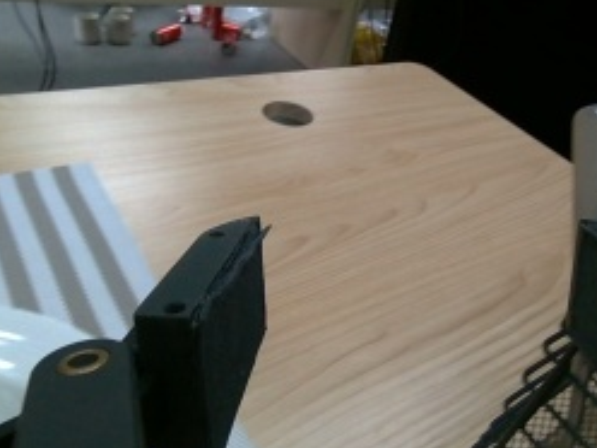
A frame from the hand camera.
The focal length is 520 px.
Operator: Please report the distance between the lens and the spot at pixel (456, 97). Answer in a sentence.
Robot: The spot at pixel (456, 97) appears at a camera distance of 60.1cm.
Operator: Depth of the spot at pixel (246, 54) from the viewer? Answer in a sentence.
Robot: The range from the camera to the spot at pixel (246, 54) is 229.2cm.
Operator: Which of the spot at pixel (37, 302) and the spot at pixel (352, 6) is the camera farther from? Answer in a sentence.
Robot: Measured from the camera, the farther of the spot at pixel (37, 302) and the spot at pixel (352, 6) is the spot at pixel (352, 6).
